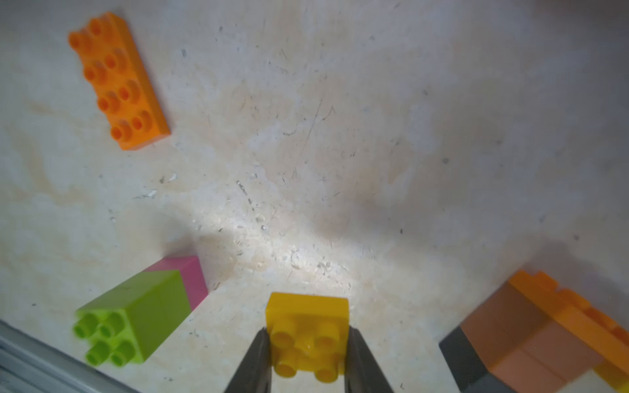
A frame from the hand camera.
with the lime green lego brick seen at (x=134, y=315) as reference, is the long orange lego brick seen at (x=114, y=71) up or down in the image
[a] up [b] down
[a] up
Left or right: in which direction does the long orange lego brick seen at (x=114, y=71) need to move to be horizontally centred, with the camera kept still?
[a] left [b] right
[b] right
Is the long orange lego brick seen at (x=114, y=71) too wide for gripper fingers that max out at 2 inches?
[a] No [b] Yes
[a] No
Determine whether the lime green lego brick seen at (x=134, y=315) must move left or right to become horizontally centred in the image.
[a] right [b] left
[a] right
